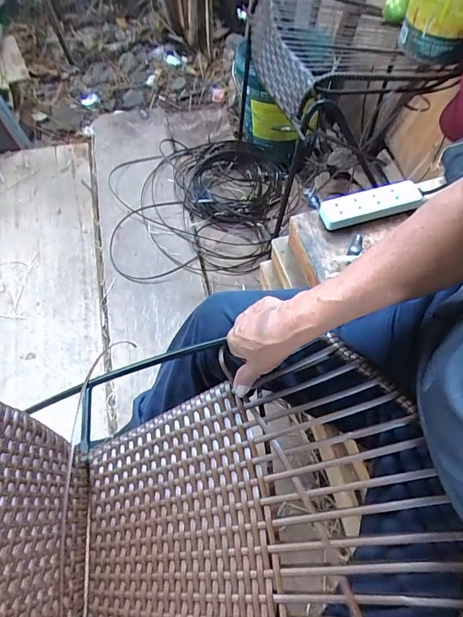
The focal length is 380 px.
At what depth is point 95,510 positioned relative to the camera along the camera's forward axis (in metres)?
0.47

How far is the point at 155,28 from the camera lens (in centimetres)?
176.2

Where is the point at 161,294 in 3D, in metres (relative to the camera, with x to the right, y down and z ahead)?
(-0.180, -0.035, 0.963)

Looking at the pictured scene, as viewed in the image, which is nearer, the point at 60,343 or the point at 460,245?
the point at 460,245

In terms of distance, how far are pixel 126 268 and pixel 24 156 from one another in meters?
0.59

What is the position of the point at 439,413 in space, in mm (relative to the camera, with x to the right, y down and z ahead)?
(170, 86, 308)

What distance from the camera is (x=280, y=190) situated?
1.10m

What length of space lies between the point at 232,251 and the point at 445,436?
32.03 inches

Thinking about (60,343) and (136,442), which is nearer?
(136,442)

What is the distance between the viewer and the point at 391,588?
356mm

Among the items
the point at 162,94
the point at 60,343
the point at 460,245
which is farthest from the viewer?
the point at 162,94

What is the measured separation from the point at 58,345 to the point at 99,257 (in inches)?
10.48

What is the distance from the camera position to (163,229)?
3.468 ft

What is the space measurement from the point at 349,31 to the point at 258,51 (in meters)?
0.24

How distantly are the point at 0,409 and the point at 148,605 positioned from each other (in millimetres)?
272

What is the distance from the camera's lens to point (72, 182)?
115.4cm

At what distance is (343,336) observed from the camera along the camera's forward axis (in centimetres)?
44.7

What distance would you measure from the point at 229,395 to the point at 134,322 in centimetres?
52.7

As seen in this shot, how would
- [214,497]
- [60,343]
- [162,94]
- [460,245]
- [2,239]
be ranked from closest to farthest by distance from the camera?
[460,245] → [214,497] → [60,343] → [2,239] → [162,94]

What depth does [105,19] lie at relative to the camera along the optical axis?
6.275ft

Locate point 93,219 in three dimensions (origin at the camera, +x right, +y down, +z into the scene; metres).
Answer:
(-0.402, -0.260, 1.095)

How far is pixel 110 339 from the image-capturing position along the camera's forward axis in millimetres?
907

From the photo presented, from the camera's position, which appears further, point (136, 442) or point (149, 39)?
point (149, 39)
